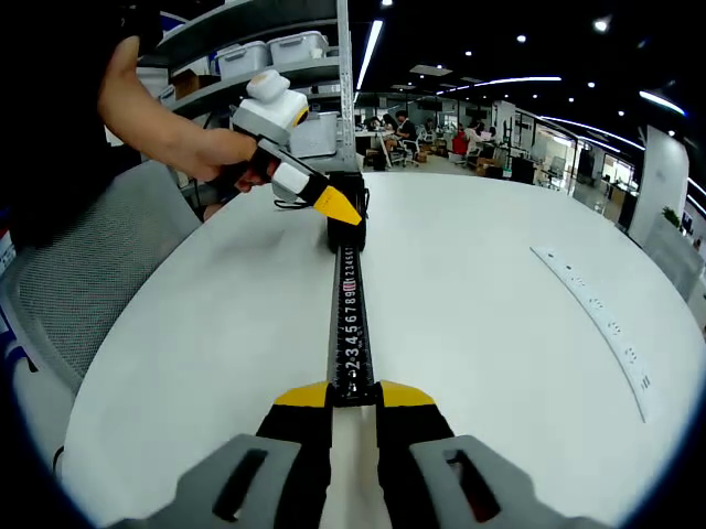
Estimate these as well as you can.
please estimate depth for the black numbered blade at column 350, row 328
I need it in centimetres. 14.9 centimetres
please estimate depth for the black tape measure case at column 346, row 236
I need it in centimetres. 25.3 centimetres
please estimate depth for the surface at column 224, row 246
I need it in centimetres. 30.8 centimetres
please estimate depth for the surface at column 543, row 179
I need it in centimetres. 368.9 centimetres
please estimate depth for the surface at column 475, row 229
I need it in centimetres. 31.6 centimetres
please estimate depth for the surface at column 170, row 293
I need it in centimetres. 22.0 centimetres
